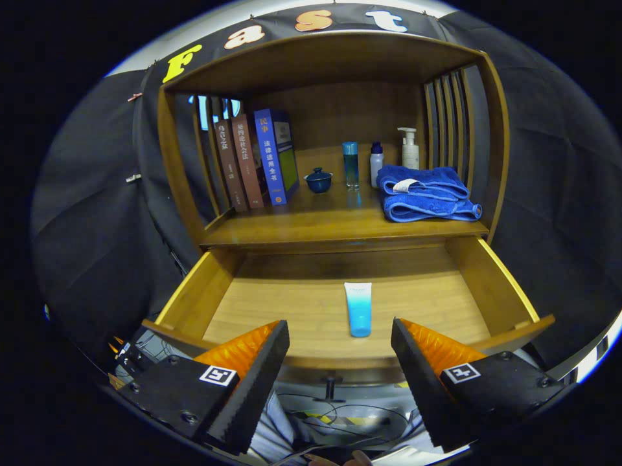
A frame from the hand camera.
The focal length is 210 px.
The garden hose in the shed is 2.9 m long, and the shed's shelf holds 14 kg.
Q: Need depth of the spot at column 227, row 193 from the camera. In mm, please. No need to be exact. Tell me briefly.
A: About 522 mm.
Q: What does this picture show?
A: A gripper is in front of a wooden shelf with books, bottles and blue towels, above an open drawer holding a tube.
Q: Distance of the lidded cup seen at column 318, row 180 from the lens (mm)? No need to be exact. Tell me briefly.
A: Somewhere near 533 mm.
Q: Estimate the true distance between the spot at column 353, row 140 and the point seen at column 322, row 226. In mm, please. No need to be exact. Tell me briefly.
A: 357 mm or so.
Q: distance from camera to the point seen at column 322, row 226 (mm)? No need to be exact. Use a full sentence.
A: The point seen at column 322, row 226 sits about 391 mm away.
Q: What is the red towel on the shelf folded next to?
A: The towel is blue, not red; it's by the bottles.
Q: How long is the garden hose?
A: The garden hose is 2.9 m long.
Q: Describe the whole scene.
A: A wooden shelf unit holds upright books on the left, a small lidded pot and some bottles in the middle, and folded blue towels on the right. Below it is an open drawer with a blue and white tube inside. Two gripper fingers with orange pads reach in from the bottom, and dark fabric hangs around the sides.
